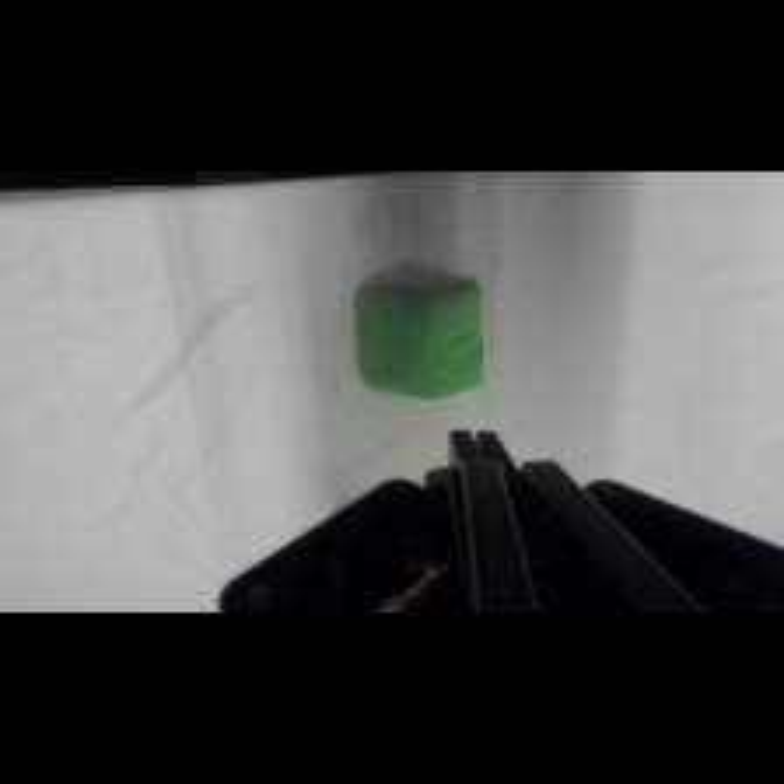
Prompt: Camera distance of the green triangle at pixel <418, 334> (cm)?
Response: Roughly 30.6 cm.

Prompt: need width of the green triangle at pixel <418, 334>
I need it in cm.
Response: Roughly 9.9 cm.

